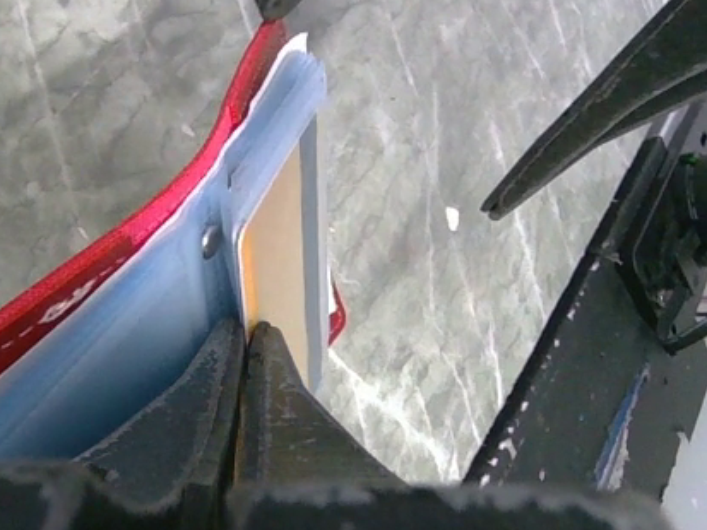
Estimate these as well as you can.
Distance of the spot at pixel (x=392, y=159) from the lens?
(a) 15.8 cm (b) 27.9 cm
b

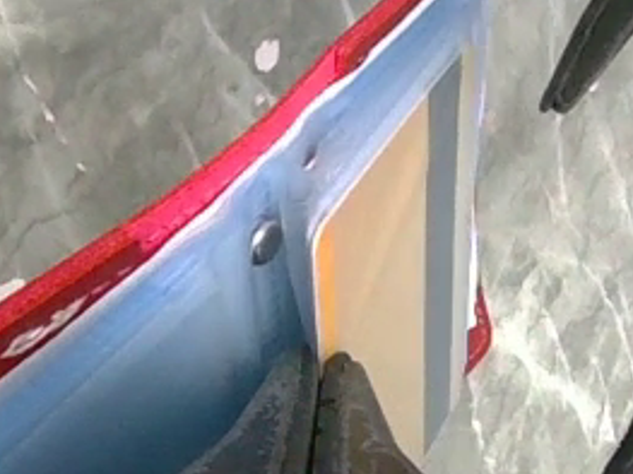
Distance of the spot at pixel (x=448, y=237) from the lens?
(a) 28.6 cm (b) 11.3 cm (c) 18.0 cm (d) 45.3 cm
c

